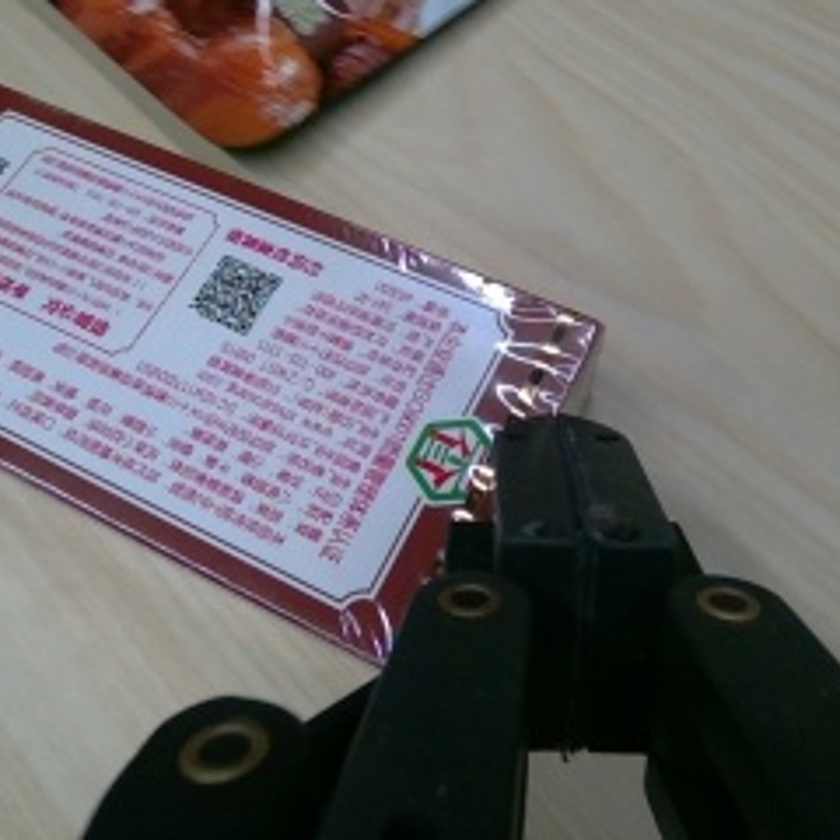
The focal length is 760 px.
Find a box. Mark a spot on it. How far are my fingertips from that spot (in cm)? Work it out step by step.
Where the fingertips would meet: at (538, 464), depth ≈ 11.2 cm
Box: at (173, 330), depth ≈ 14.4 cm
Ahead = object depth - fingertip depth = 14.4 - 11.2 = 3.2 cm
Right of the fingertips ≈ -6.7 cm
Down from the fingertips ≈ -2.3 cm
Distance = sqrt(ahead^2 + right^2 + down^2) = sqrt(3.2^2 + (-6.7)^2 + (-2.3)^2) = 7.8 cm
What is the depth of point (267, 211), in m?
0.153
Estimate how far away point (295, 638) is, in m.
0.122
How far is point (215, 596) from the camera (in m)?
0.125
